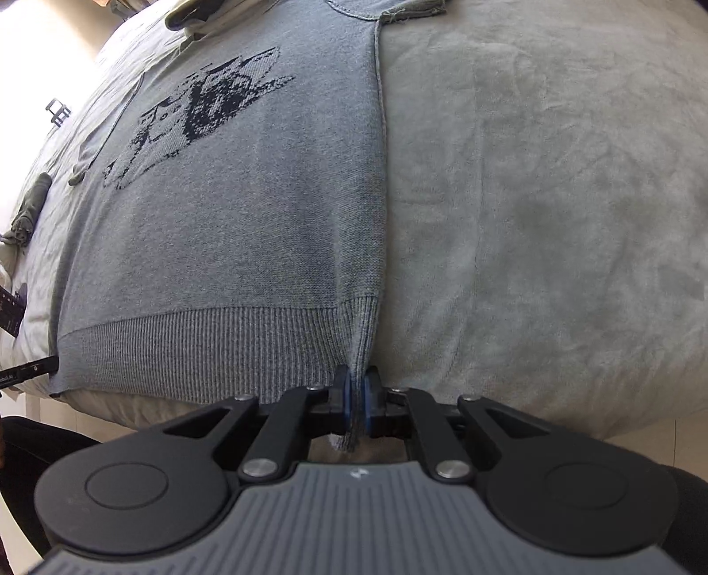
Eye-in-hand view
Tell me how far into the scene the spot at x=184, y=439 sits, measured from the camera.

The spot at x=184, y=439 sits 6.0 cm from the camera.

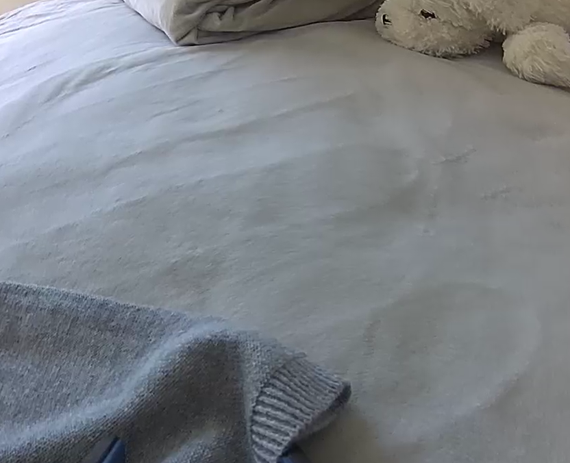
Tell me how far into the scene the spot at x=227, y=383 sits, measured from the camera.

The spot at x=227, y=383 sits 15.6 cm from the camera.

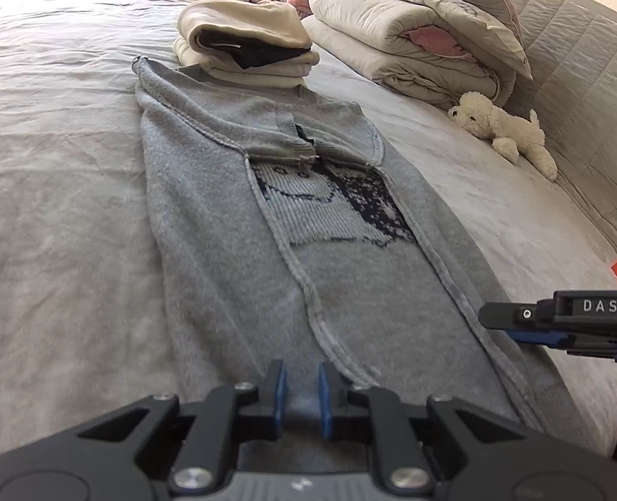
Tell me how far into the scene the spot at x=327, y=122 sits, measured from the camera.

The spot at x=327, y=122 sits 43.9 cm from the camera.

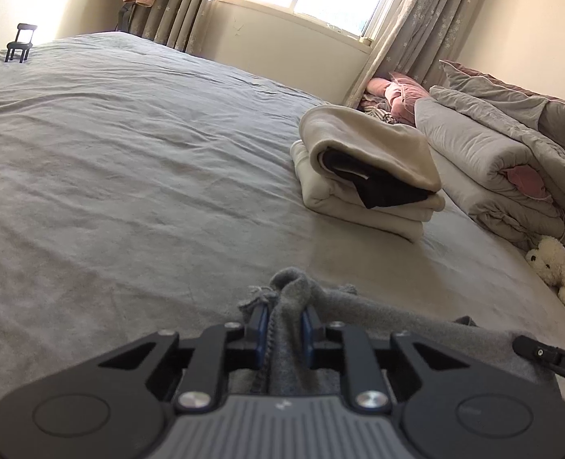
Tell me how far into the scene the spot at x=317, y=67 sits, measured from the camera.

The spot at x=317, y=67 sits 209.8 cm from the camera.

